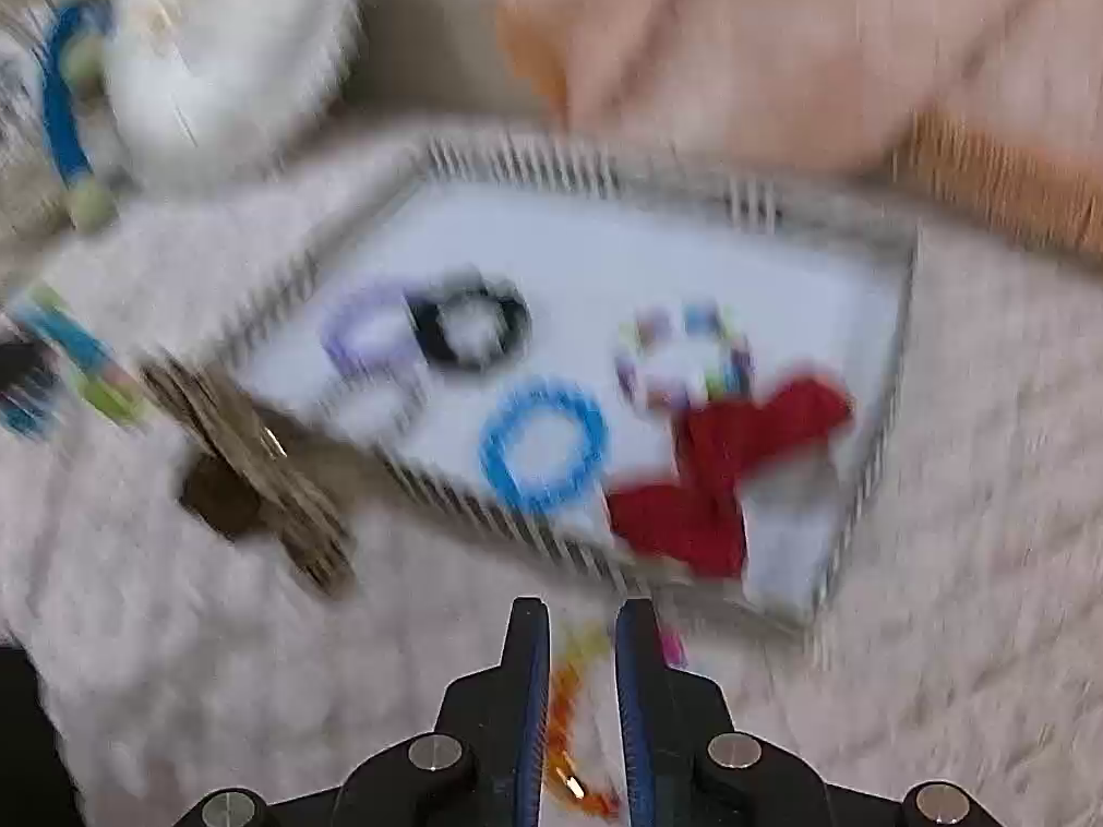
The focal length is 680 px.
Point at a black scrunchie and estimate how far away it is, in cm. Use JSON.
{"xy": [430, 309], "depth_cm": 35.0}
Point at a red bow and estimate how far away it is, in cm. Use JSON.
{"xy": [690, 520], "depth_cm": 24.9}
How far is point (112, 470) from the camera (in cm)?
33.6
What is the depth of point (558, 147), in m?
0.49
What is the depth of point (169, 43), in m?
0.47
